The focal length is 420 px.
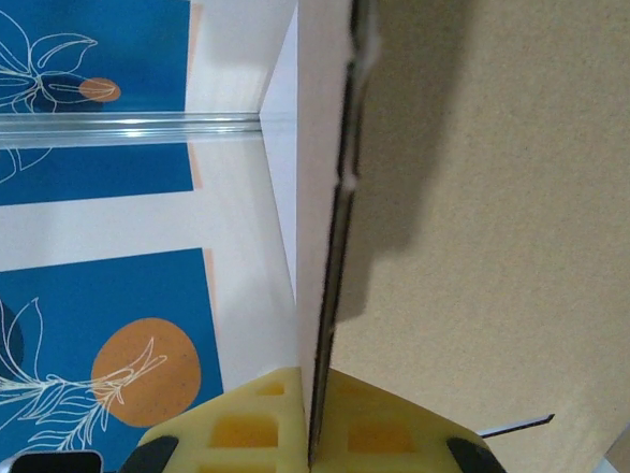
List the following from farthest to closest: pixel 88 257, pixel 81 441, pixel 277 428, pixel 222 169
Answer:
pixel 222 169, pixel 88 257, pixel 81 441, pixel 277 428

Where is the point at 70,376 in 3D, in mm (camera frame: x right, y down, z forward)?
(-360, 206, 606)

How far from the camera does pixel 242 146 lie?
0.815m

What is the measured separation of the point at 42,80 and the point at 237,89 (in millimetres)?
296

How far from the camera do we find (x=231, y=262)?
0.734 m

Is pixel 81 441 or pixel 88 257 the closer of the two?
pixel 81 441

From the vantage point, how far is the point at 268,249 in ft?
2.493

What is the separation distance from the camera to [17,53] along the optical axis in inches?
21.97

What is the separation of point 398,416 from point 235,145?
2.586 ft

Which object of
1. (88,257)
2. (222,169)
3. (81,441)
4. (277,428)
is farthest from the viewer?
(222,169)

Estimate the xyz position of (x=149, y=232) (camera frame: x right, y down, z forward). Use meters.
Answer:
(-0.281, -0.006, 0.711)

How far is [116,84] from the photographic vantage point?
65.6cm

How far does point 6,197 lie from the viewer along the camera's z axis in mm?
660

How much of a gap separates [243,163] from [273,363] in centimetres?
37.1

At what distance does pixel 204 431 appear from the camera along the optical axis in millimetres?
64

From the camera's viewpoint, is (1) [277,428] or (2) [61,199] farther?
(2) [61,199]

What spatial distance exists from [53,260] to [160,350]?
8.71 inches

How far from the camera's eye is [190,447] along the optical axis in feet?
0.195

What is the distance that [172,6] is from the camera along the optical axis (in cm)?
54.3

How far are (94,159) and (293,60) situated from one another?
39.8 centimetres

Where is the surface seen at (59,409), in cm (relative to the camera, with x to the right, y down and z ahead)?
(-36.6, 24.7, 58.8)

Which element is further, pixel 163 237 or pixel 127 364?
pixel 163 237
